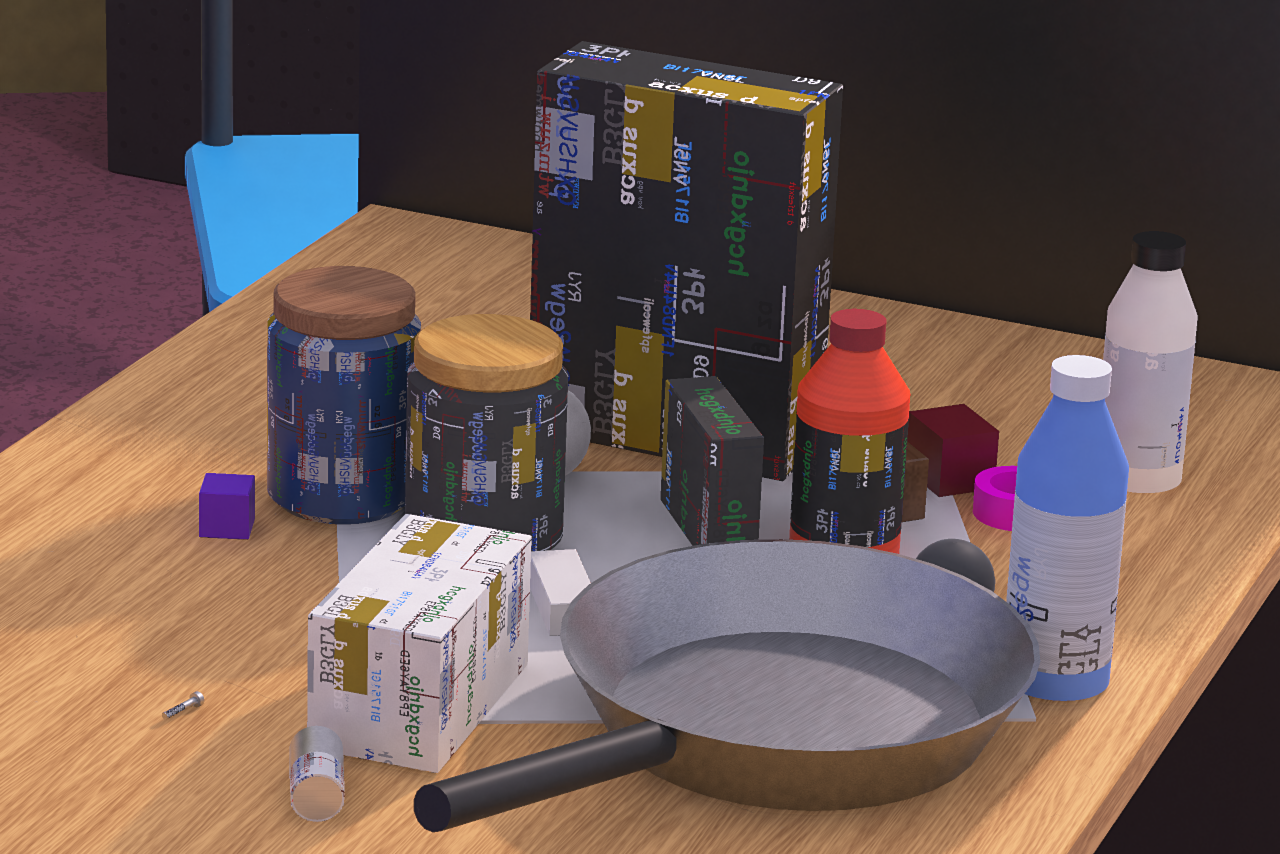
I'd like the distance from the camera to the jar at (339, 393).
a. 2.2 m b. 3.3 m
a. 2.2 m
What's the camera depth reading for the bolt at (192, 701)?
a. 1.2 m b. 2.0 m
b. 2.0 m
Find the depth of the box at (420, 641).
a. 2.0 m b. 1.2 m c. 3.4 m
a. 2.0 m
